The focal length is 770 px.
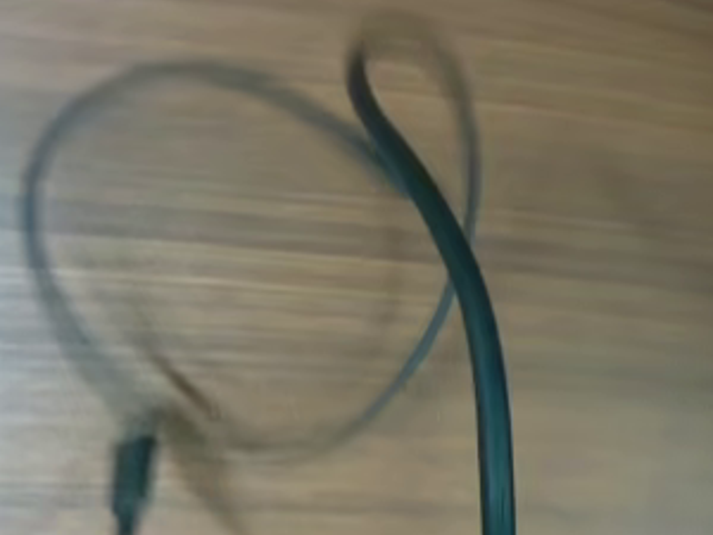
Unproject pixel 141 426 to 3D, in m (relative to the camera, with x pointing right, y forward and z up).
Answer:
(-0.078, 0.303, -0.060)

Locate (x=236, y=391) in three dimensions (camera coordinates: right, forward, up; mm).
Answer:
(-44, 305, -47)

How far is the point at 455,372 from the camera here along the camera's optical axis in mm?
306

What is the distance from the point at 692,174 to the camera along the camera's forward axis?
1.033 ft

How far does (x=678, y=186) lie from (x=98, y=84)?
233 millimetres

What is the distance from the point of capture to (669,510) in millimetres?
302

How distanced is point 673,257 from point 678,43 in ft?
0.307

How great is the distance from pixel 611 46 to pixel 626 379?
0.142 metres

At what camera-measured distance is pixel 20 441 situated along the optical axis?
0.303 m

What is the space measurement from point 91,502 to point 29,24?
0.582 feet

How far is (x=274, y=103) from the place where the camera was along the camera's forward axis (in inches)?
12.41

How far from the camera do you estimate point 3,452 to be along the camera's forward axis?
302 mm

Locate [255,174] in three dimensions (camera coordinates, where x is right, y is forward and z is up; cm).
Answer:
(-3.7, 31.2, 3.5)

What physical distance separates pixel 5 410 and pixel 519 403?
19.0 cm

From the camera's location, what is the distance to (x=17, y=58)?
1.034ft

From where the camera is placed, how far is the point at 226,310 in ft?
1.009

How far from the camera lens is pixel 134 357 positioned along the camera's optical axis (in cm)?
30.6

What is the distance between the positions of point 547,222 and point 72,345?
0.615 ft
